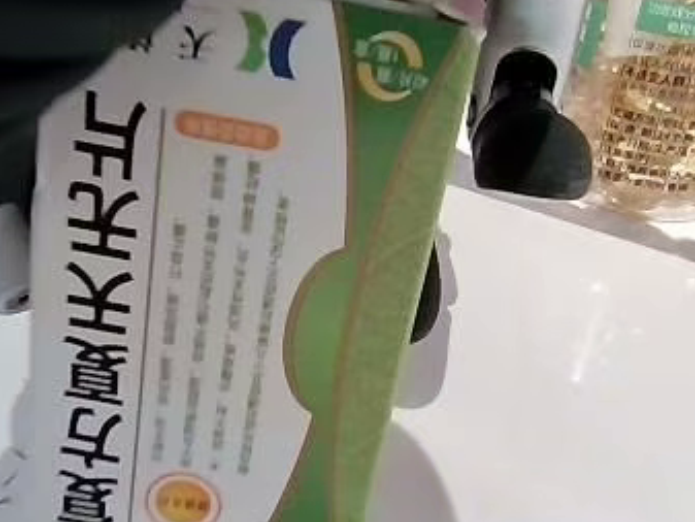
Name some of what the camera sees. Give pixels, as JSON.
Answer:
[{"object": "green-and-white medicine box", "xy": [260, 302]}]

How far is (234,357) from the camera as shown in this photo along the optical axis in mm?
74

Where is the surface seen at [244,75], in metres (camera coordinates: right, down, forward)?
(-0.010, -0.018, 0.062)

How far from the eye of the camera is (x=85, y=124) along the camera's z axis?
64 mm

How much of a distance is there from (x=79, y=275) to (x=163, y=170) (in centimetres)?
1.6

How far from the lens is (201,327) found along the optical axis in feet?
0.24

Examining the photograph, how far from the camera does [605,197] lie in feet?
0.62

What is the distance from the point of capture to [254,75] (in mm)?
61

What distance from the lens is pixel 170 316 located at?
0.07m

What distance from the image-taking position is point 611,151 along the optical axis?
18.1 centimetres

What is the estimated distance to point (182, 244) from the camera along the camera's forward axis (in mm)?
69

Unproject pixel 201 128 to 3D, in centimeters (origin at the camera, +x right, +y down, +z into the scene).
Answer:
(-1.5, -1.3, 6.4)
